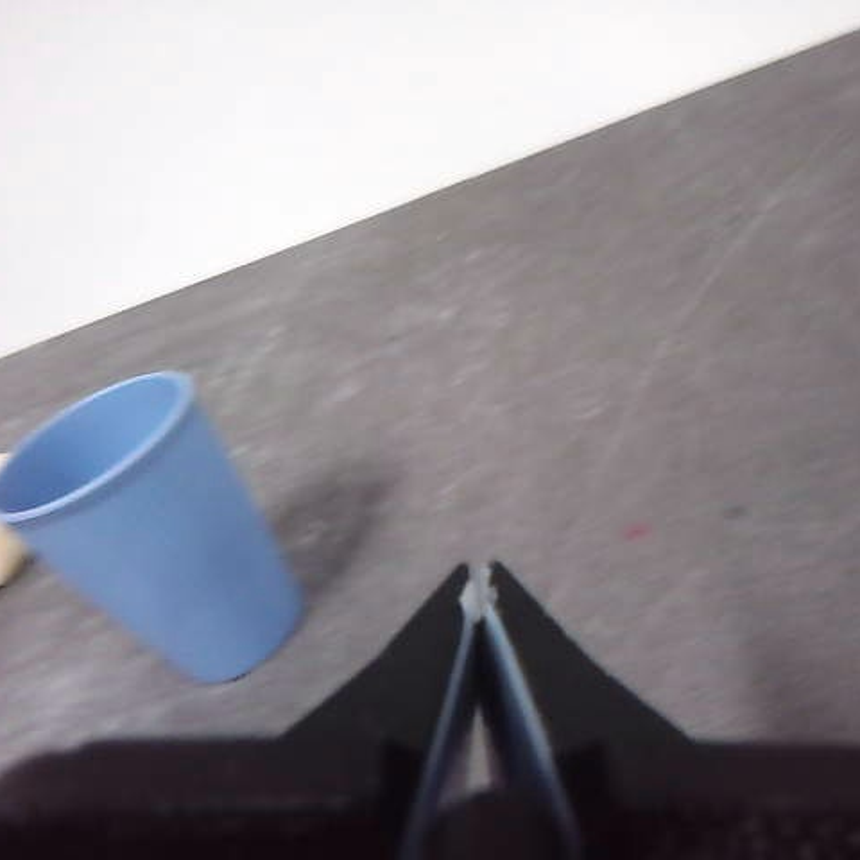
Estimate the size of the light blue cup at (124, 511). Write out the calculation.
Real size ≈ 12.2 cm
Edge pixels: (70, 407), (214, 681)
Size in the image = sqrt((214 - 70)^2 + (681 - 407)^2) = 310 px
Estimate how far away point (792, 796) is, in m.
0.045
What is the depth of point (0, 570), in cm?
45.1
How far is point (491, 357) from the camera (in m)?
0.449
